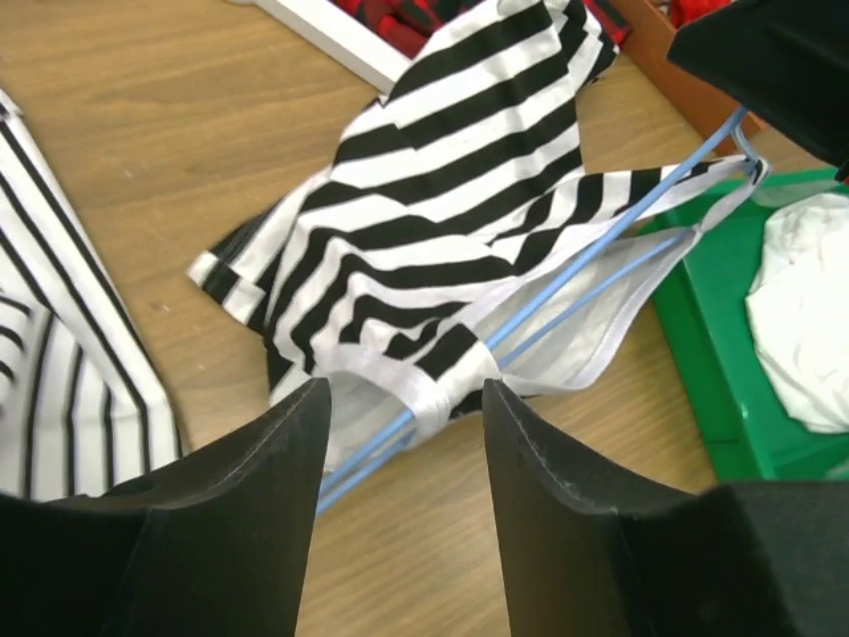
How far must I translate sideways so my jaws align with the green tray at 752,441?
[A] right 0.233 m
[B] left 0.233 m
[A]
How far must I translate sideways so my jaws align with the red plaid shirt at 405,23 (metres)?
left 0.012 m
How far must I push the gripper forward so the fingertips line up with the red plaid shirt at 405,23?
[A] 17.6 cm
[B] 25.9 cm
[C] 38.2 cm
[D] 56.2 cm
[C]
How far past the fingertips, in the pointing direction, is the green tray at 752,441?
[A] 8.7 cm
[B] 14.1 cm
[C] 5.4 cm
[A]
